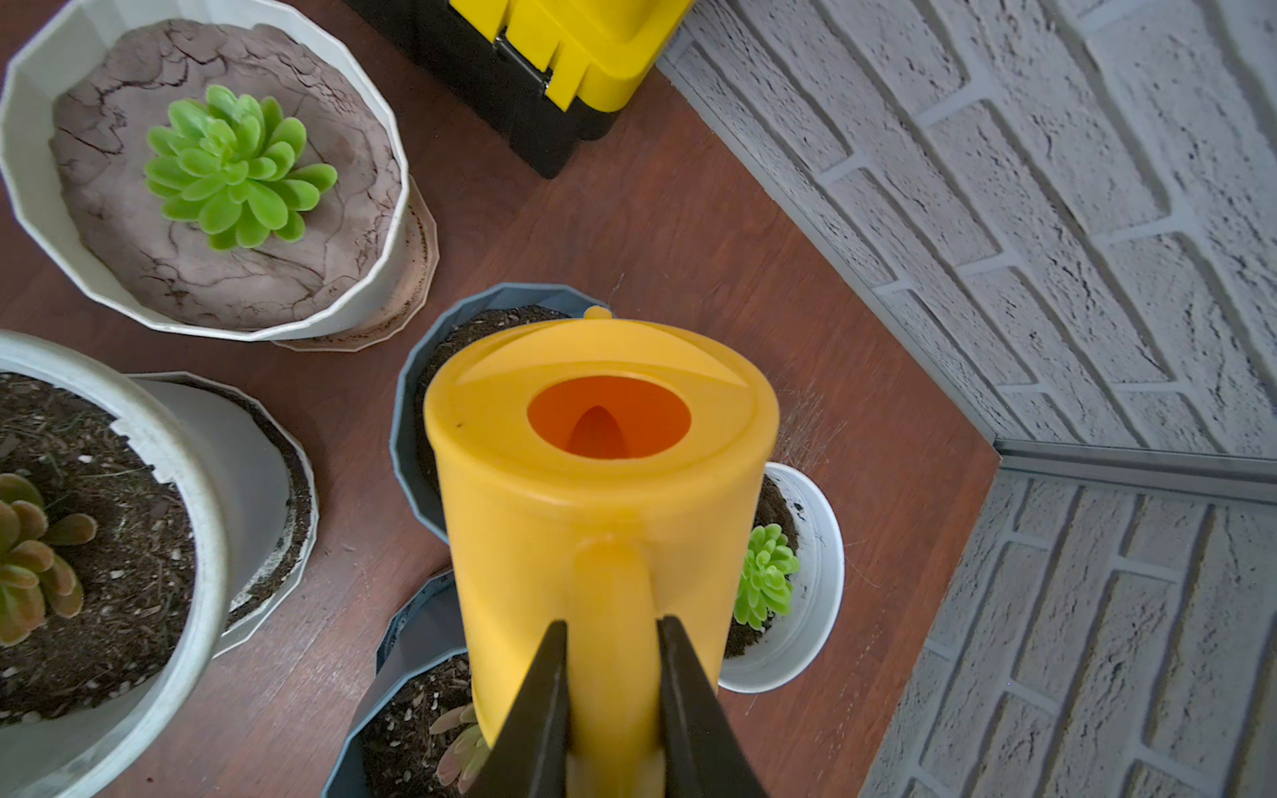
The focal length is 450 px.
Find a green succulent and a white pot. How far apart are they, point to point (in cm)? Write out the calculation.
Green succulent: pixel (223, 175), depth ≈ 18.7 cm
White pot: pixel (86, 37), depth ≈ 18.2 cm
Difference in the image plane ≈ 7.3 cm
Depth difference = 18.7 − 18.2 = 0.5 cm
Distance = √(difference in the image plane² + depth difference²) = √(7.3² + 0.5²) = 7.3 cm
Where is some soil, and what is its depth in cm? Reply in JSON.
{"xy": [86, 658], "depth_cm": 19.4}
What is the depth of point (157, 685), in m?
0.168
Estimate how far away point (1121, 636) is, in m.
0.414
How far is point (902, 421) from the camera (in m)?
0.491
